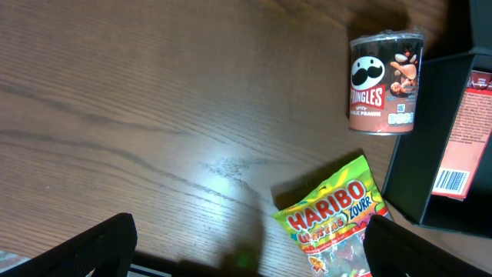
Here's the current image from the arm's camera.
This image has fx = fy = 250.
1. Report the depth value at the Haribo bag at (325, 221). (Unit: cm) Answer in JSON.
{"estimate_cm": 32.4}
2. Relative to my gripper, is the Haribo bag at (325, 221) on the left or the right? Answer in JSON.
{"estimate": "right"}
